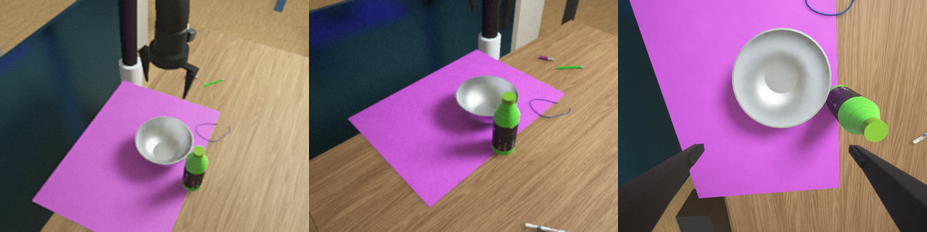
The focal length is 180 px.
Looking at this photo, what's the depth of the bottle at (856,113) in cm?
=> ~26.1cm
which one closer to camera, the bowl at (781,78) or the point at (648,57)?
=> the bowl at (781,78)
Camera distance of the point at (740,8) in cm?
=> ~34.3cm
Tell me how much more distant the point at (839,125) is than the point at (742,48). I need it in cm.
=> ~11.6cm
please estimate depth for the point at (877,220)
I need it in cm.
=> ~50.7cm
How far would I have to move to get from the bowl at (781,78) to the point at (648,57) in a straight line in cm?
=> ~61.4cm
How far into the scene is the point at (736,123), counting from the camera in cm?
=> ~42.5cm
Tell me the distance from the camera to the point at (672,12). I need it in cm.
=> ~35.1cm
